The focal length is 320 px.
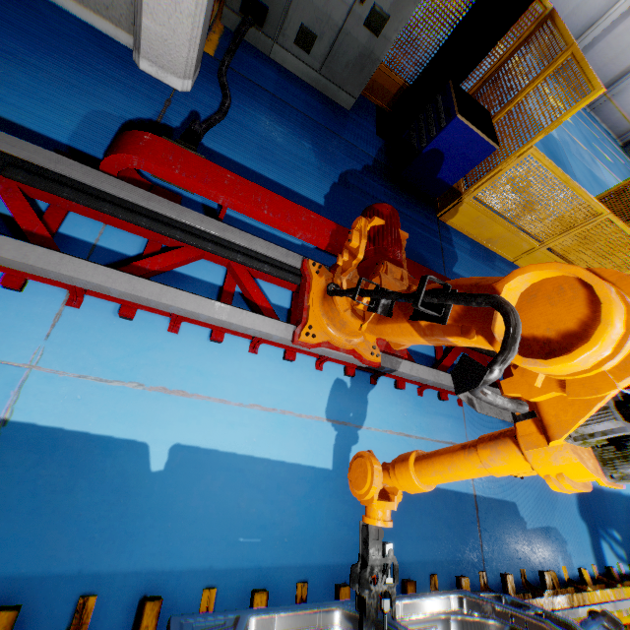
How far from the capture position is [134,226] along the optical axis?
240 cm

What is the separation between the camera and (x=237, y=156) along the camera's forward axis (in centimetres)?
345

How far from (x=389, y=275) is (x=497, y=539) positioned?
10.6 feet

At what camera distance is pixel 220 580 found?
200cm

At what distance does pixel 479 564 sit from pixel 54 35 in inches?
250

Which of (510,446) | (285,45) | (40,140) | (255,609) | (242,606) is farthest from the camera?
(285,45)

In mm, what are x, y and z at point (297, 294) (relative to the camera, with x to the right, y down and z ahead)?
(-168, -196, 3064)

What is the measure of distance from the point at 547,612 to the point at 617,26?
87.0ft

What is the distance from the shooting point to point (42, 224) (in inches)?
82.4

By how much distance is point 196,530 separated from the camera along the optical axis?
6.69 feet

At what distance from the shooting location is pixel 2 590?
5.12 ft

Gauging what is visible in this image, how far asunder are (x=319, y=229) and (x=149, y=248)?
1397 millimetres

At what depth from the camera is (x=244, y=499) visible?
7.36 ft

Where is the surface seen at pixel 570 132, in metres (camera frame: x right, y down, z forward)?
(11.54, -8.25, 14.23)

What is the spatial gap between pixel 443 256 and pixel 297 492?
3.90 meters

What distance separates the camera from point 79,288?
2.07 m

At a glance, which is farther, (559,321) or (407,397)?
(407,397)

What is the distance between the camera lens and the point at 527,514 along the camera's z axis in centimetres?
363

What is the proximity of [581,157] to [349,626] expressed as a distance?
1815 centimetres

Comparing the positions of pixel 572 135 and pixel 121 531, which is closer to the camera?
pixel 121 531

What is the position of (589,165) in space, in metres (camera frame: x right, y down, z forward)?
(11.75, -6.39, 13.50)

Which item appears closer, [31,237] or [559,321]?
[559,321]

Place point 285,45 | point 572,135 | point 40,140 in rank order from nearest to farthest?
1. point 40,140
2. point 285,45
3. point 572,135
